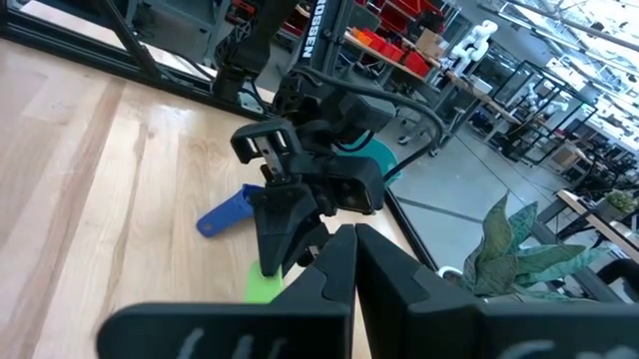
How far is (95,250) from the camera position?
1.044 feet

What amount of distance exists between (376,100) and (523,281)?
299mm

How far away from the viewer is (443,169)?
403.3 cm

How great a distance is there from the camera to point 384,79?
3789 mm

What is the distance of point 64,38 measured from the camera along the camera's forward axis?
0.533m

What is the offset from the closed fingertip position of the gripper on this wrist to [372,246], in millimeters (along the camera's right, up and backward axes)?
(3, 1, 24)

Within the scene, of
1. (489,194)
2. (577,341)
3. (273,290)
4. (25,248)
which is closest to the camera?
(577,341)

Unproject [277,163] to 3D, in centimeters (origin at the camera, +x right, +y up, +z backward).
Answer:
(-3.9, 1.5, -28.7)

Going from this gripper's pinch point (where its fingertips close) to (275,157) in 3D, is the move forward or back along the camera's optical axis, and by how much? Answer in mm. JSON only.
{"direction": "forward", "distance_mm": 175}

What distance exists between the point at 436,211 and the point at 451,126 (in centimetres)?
157.9

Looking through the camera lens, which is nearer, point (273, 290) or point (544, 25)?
point (273, 290)

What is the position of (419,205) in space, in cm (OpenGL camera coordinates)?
(88.1, -23.0, -287.6)

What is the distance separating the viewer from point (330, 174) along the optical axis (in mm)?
314

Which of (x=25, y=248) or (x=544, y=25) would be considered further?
(x=544, y=25)

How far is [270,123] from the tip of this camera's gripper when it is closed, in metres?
0.180

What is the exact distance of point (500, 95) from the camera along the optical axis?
4684mm

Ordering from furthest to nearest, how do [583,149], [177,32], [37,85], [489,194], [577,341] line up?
[583,149] → [489,194] → [177,32] → [37,85] → [577,341]

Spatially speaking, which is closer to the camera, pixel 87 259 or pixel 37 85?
pixel 87 259

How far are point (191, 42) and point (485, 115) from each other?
4.366m

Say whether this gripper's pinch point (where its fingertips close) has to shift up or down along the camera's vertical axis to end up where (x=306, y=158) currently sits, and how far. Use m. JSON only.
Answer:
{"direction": "up", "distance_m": 0.040}

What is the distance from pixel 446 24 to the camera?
422.4 centimetres

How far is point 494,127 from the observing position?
499.5cm

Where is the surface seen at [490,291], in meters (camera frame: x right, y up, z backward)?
(0.226, -0.148, -0.426)

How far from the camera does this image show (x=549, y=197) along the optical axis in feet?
14.795

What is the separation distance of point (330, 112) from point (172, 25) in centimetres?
311.8

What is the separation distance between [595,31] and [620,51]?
0.426 meters

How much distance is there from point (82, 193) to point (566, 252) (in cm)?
56.5
